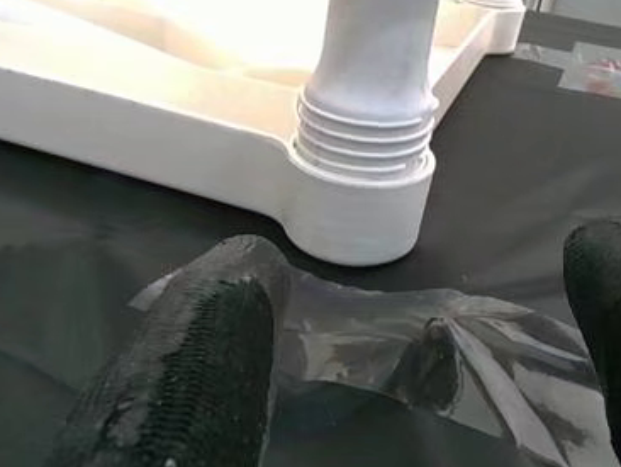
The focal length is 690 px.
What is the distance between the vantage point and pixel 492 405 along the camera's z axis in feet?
0.71

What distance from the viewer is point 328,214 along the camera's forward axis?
0.27 m

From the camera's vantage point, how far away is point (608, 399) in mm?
85

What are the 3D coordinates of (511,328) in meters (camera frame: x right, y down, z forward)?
(0.073, 0.035, 0.251)

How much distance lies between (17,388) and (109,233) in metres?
0.08

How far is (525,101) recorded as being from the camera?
486 mm

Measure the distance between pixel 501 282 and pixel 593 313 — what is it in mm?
193

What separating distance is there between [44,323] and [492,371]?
14.6cm

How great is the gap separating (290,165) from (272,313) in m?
0.18

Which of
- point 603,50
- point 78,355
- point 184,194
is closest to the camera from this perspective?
point 78,355

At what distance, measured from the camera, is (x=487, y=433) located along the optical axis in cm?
20.6

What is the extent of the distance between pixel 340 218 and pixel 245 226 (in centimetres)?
4.9

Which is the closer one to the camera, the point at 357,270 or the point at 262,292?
the point at 262,292

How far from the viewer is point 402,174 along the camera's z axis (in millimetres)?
259

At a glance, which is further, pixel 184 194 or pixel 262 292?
pixel 184 194

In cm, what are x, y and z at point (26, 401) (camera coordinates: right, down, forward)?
(-7.9, 4.7, 20.7)

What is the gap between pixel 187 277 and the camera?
3.39 inches

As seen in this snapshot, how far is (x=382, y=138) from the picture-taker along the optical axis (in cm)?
24.9

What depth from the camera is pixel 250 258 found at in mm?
92

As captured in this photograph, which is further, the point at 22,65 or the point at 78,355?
the point at 22,65

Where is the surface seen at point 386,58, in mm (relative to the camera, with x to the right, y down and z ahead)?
(26, -61, 238)

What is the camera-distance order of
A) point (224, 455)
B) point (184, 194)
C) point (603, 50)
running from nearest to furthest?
1. point (224, 455)
2. point (184, 194)
3. point (603, 50)
